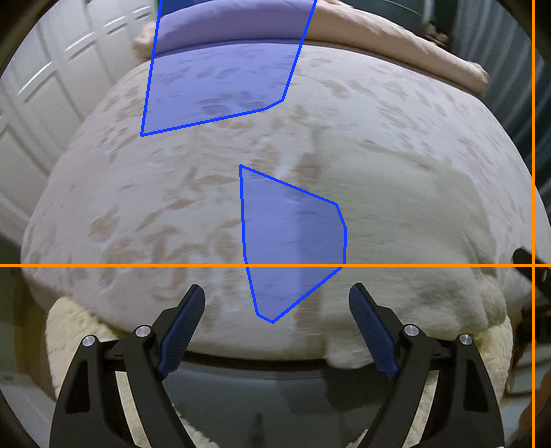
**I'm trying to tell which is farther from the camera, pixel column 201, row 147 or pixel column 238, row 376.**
pixel column 201, row 147

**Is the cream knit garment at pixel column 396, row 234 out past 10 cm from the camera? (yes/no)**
yes

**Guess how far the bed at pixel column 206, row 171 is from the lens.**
27.1 cm

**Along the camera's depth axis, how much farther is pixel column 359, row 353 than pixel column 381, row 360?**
11.4 cm

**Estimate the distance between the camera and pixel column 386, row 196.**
25.6 cm

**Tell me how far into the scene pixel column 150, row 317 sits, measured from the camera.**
19.3 cm

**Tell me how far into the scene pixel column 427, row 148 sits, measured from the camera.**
30.7 cm

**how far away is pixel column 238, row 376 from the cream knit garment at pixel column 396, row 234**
24.6 cm

